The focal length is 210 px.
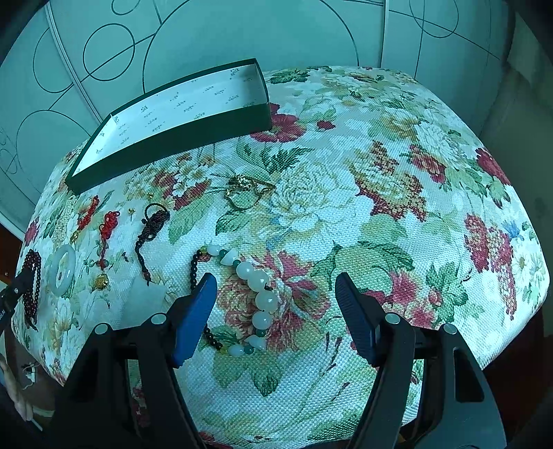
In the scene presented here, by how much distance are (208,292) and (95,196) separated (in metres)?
0.235

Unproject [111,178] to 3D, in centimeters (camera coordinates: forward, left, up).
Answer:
(22.8, 23.1, 6.2)

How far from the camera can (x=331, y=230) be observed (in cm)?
15.2

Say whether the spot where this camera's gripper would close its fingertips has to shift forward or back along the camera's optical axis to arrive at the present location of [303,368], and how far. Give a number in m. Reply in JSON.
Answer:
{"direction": "back", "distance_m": 0.023}

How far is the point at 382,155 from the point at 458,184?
3.72 inches

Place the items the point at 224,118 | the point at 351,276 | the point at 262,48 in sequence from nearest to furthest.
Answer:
the point at 351,276 < the point at 224,118 < the point at 262,48

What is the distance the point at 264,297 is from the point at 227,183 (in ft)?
0.361

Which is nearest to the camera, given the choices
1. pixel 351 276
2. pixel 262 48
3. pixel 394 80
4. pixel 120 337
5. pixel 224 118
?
pixel 120 337

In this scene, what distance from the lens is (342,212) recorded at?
0.520 feet

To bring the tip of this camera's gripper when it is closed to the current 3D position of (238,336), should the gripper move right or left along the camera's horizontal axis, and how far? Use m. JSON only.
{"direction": "left", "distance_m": 0.025}

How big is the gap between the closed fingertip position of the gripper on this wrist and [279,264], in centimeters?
1.7

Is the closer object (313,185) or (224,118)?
(313,185)

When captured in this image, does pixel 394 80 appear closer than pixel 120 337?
No

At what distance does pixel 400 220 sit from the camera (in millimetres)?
149

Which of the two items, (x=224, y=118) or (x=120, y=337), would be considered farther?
(x=224, y=118)

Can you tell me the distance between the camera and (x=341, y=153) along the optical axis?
19.2 centimetres

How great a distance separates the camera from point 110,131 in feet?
1.029

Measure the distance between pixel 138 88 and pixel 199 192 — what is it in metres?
0.401

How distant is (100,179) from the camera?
22.0 cm

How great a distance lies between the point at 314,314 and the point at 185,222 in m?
0.126

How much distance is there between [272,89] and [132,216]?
26.7cm

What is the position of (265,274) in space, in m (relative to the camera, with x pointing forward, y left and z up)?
(0.132, 0.007, -0.033)

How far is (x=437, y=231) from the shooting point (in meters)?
0.140

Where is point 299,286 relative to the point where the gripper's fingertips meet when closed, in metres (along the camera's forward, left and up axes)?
(0.005, -0.014, -0.005)

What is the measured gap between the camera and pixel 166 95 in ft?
1.051

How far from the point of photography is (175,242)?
6.38 inches

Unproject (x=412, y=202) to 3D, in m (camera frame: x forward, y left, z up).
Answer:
(0.156, -0.117, 0.017)
